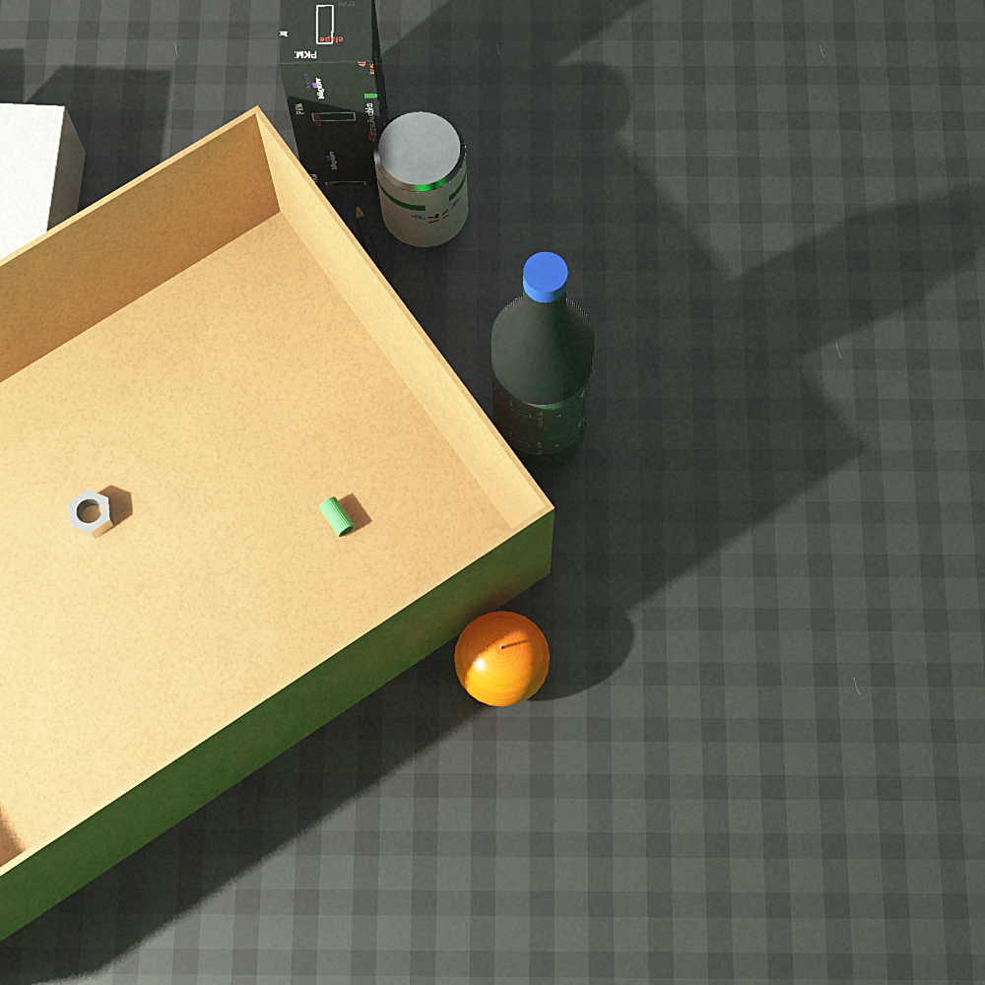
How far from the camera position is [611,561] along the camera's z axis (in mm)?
1531

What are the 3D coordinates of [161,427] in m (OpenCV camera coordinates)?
(-0.274, -0.053, 1.569)

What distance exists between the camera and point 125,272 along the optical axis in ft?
5.10

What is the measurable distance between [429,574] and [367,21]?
0.44 meters

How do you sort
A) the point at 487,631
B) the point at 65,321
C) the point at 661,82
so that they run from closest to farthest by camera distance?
the point at 487,631
the point at 65,321
the point at 661,82

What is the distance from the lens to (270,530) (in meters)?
1.54

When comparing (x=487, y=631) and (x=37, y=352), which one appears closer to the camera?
(x=487, y=631)

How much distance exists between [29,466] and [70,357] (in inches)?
3.96

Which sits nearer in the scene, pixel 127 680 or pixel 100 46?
pixel 127 680

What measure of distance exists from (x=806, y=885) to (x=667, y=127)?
0.66 metres

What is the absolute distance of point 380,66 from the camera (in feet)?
5.11

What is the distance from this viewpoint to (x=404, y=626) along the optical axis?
1390mm

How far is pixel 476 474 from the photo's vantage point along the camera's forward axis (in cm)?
153.5

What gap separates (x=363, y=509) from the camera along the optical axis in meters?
1.54

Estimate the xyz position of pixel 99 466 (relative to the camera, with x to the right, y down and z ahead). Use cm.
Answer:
(-32.2, -2.1, 155.8)

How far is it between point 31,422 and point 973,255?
0.81m

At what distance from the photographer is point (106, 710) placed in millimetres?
1494
